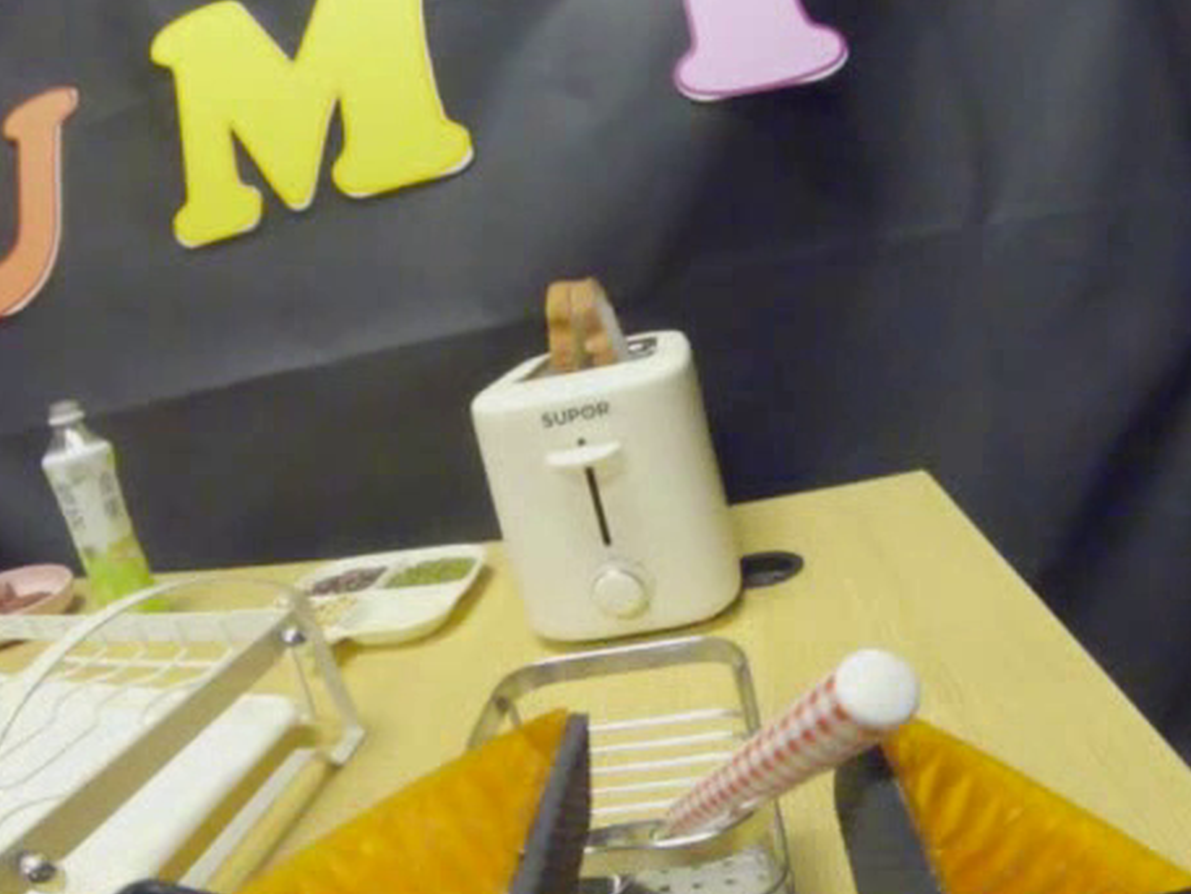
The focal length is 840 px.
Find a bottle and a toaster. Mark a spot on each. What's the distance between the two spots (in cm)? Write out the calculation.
Bottle: at (92, 501), depth ≈ 52.2 cm
Toaster: at (605, 488), depth ≈ 42.3 cm
Gap in the image plane ≈ 43.7 cm
Depth gap = 52.2 − 42.3 = 9.9 cm
Straight-line distance = √(gap in the image plane² + depth gap²) = √(43.7² + 9.9²) = 44.8 cm
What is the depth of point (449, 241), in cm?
73.9
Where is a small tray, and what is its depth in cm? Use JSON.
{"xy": [392, 592], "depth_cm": 54.0}
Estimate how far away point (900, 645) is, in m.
0.388
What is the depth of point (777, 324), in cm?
75.4
